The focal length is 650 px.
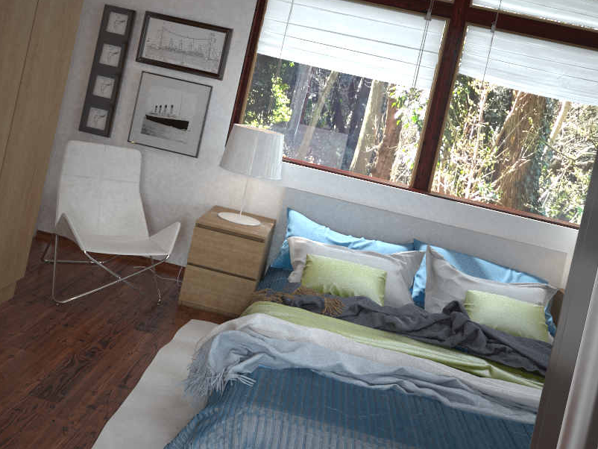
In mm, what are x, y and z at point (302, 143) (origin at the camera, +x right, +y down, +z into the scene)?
(24, -562, 4531)

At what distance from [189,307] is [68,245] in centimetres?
120

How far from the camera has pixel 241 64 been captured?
432 cm

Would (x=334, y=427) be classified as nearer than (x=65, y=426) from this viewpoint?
Yes

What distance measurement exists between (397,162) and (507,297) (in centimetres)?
120

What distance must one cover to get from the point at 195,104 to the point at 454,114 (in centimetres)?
177

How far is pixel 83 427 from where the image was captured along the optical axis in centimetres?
252

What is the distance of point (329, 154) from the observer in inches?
178

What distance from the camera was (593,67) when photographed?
4289 millimetres

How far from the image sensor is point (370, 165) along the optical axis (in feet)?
14.9

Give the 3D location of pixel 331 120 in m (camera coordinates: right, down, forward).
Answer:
(0.23, -0.72, 4.49)

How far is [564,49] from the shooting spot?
428 cm

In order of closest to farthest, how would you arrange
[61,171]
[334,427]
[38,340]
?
[334,427], [38,340], [61,171]

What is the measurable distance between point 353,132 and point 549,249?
4.85 feet

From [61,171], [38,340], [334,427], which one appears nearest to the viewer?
[334,427]

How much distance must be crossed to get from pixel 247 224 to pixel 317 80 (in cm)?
115

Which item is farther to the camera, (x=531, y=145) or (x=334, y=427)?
(x=531, y=145)

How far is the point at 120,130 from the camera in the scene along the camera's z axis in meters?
4.46

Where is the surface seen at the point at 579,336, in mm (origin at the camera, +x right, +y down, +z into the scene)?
(174, 67, 430)

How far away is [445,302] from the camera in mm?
3816

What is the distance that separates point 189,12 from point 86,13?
29.0 inches

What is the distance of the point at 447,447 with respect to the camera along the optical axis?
2.38 m

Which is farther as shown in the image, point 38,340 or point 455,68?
point 455,68
